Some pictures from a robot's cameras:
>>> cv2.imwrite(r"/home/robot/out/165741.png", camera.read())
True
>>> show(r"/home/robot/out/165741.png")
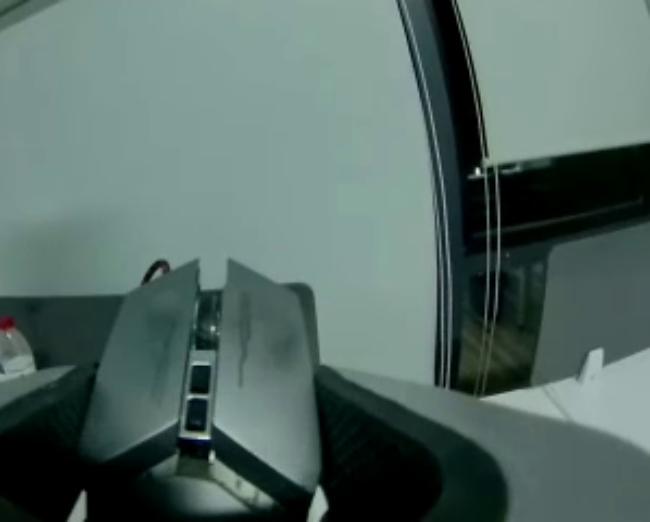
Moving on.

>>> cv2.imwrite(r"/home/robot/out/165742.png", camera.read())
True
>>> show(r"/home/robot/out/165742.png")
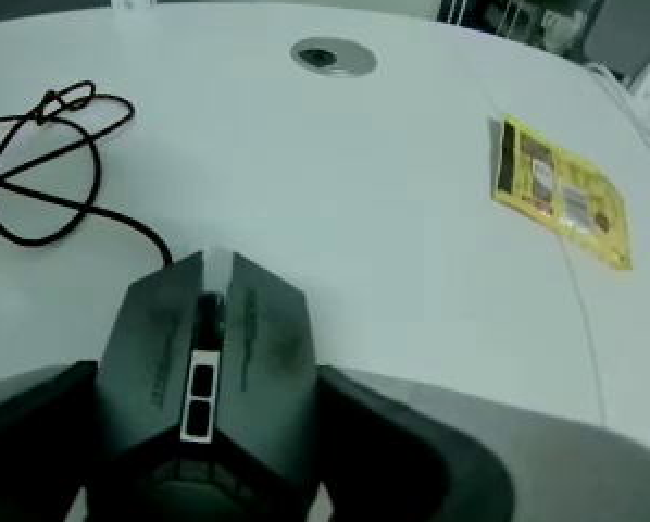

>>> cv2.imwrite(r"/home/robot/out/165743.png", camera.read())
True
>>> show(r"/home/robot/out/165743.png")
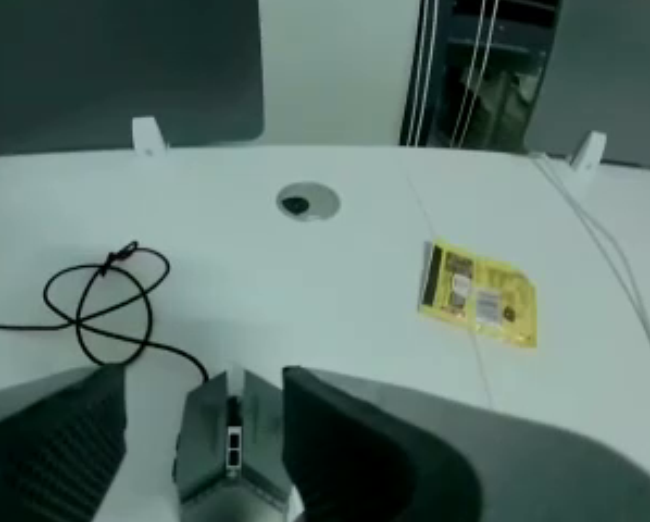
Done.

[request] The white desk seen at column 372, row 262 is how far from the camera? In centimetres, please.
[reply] The distance between the lens and the white desk seen at column 372, row 262 is 30.2 cm.
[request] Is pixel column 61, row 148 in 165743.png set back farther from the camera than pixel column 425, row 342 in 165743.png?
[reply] yes
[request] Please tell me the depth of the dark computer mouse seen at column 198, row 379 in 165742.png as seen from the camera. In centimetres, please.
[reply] The photo places the dark computer mouse seen at column 198, row 379 in 165742.png at a depth of 9.5 cm.
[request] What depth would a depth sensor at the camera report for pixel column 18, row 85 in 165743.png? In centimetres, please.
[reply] Relative to the camera, pixel column 18, row 85 in 165743.png sits at a depth of 26.6 cm.
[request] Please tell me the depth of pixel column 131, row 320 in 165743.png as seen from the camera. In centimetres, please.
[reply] The distance between the camera and pixel column 131, row 320 in 165743.png comes out to 22.7 cm.
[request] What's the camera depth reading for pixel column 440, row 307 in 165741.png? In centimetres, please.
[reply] The distance between the camera and pixel column 440, row 307 in 165741.png comes out to 71.7 cm.
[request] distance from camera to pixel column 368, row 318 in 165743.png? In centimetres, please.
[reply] Seen from the camera, pixel column 368, row 318 in 165743.png lies at a depth of 26.3 cm.
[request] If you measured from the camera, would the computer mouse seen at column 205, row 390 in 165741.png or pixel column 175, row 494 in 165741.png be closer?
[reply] When the computer mouse seen at column 205, row 390 in 165741.png and pixel column 175, row 494 in 165741.png are compared by distance to the camera, the closer is pixel column 175, row 494 in 165741.png.
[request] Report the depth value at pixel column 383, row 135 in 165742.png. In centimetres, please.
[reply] Pixel column 383, row 135 in 165742.png appears at a camera distance of 19.0 cm.
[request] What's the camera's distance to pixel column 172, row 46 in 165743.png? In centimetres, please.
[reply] Pixel column 172, row 46 in 165743.png sits 28.4 cm from the camera.
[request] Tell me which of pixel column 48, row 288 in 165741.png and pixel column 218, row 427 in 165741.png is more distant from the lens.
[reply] Of the two, pixel column 48, row 288 in 165741.png and pixel column 218, row 427 in 165741.png, the farther is pixel column 48, row 288 in 165741.png.
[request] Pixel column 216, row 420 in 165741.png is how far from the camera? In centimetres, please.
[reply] Measured from the camera, pixel column 216, row 420 in 165741.png is 8.1 cm away.
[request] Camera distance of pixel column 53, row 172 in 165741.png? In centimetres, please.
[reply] Pixel column 53, row 172 in 165741.png lies at roughly 54.6 cm from the camera.
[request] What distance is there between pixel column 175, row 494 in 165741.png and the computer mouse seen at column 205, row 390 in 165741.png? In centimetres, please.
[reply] The computer mouse seen at column 205, row 390 in 165741.png lies at a distance from pixel column 175, row 494 in 165741.png of about 3.2 cm.
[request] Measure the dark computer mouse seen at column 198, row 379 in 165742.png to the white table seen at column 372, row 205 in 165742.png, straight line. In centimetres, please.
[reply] Measured point to point, the dark computer mouse seen at column 198, row 379 in 165742.png and the white table seen at column 372, row 205 in 165742.png are 11.0 cm apart.
